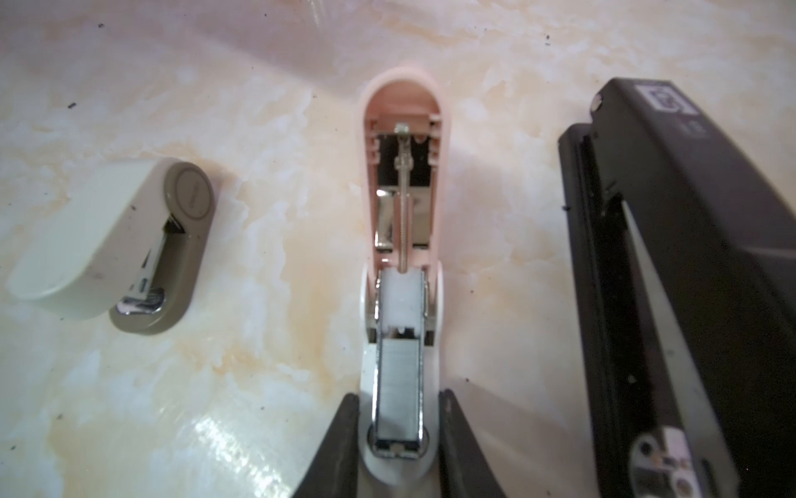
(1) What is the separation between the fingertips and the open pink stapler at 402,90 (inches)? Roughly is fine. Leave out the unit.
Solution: 4
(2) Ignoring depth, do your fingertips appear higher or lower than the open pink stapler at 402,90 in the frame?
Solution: lower
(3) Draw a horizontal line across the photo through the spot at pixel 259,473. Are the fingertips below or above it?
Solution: above
